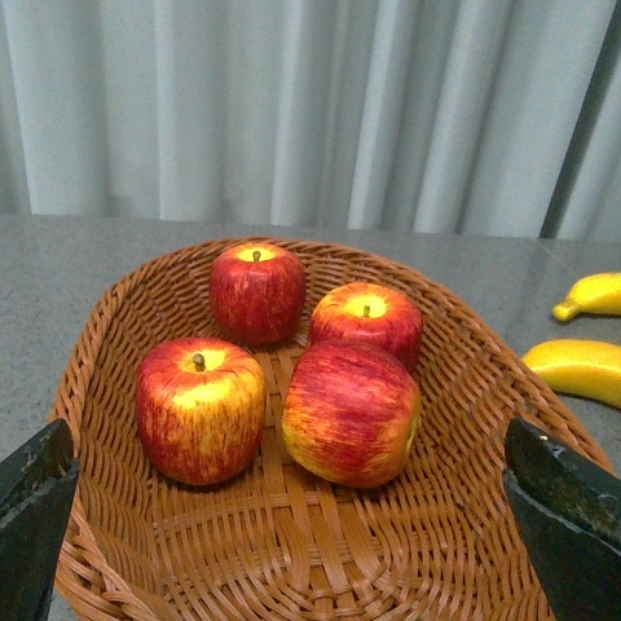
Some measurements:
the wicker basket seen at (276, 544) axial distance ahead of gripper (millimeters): 77
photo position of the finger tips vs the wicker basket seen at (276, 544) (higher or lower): higher
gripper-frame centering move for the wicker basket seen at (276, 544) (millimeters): 11 to the right, 140 down
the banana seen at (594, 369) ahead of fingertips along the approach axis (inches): 8.1
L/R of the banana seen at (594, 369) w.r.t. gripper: right
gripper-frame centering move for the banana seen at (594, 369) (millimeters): 237 to the right, 135 down
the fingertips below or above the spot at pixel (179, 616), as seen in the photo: above
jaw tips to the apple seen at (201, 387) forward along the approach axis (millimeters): 113
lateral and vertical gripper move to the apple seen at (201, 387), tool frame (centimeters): 2.4 to the left, 7.8 down
